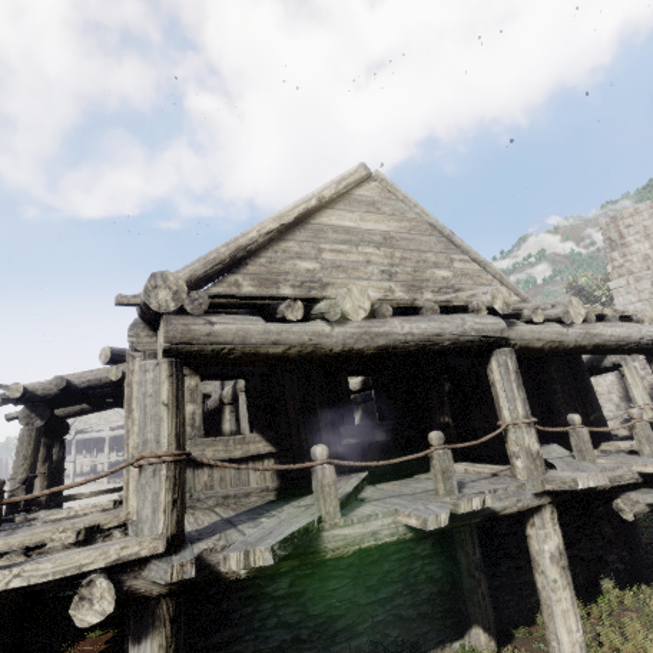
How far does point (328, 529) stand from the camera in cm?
445

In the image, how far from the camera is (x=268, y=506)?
5.94m

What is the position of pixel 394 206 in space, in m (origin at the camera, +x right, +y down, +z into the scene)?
(1.41, -2.43, 9.58)

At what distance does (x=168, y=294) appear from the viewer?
15.8 ft

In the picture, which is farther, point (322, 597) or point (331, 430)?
point (331, 430)

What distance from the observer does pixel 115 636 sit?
30.1 feet

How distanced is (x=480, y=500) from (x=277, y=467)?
2.22 meters

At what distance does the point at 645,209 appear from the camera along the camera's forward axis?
63.2 feet

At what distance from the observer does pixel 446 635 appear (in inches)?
268

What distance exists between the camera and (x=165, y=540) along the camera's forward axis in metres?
3.81

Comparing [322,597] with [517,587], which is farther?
[517,587]

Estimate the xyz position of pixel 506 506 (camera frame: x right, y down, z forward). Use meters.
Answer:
(2.15, 2.16, 5.24)

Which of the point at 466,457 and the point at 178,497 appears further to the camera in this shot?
the point at 466,457

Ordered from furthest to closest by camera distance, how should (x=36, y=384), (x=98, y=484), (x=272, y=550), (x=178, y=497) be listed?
(x=98, y=484) → (x=36, y=384) → (x=178, y=497) → (x=272, y=550)

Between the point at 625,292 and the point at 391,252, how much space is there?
15.7 metres

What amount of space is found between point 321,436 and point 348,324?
7.91 ft

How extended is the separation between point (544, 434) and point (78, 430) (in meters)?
46.0

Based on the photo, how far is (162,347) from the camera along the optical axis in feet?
15.2

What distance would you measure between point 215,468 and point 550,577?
182 inches

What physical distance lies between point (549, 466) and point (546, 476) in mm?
1346

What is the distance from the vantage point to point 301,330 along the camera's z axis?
5264 mm

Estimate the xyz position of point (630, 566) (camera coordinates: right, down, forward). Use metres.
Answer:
(6.31, 4.99, 8.87)

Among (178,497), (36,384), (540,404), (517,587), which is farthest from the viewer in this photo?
(540,404)
